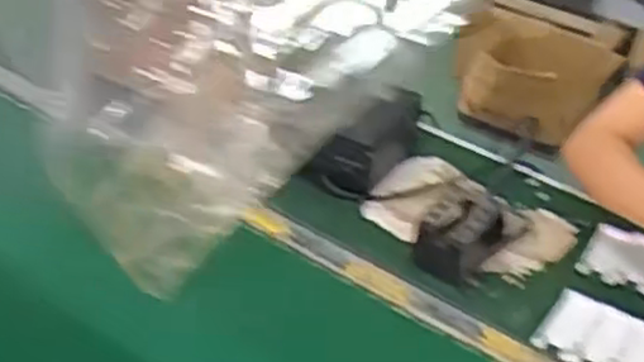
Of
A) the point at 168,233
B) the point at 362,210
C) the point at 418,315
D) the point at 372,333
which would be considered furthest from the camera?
the point at 362,210

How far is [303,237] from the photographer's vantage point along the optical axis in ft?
3.368

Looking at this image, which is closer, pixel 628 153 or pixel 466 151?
pixel 628 153

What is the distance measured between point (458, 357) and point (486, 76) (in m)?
1.755

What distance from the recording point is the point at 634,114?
103.9 centimetres

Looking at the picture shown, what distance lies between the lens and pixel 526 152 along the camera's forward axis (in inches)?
103.13

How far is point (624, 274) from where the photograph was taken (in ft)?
3.301

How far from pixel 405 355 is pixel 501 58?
187.7 centimetres

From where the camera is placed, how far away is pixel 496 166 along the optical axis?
3.625 feet

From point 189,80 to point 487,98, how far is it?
7.705 feet

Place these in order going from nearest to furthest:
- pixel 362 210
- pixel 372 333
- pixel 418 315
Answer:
pixel 372 333 → pixel 418 315 → pixel 362 210

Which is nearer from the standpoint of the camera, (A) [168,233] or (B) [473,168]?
(A) [168,233]

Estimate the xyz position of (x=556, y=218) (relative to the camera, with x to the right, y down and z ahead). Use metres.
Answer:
(0.290, 0.047, 1.092)

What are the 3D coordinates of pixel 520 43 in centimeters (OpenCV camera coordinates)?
(57.9, -39.9, 260.5)

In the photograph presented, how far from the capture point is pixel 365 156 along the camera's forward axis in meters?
1.085

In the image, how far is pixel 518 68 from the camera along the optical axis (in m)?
2.551

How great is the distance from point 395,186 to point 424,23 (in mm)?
922

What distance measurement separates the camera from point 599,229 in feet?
3.567

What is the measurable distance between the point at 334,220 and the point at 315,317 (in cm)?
18.9

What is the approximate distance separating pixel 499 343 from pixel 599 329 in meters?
0.106

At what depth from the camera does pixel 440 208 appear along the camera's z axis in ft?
3.222

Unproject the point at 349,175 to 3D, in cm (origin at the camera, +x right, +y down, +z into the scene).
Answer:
(3.4, -0.7, 108.2)
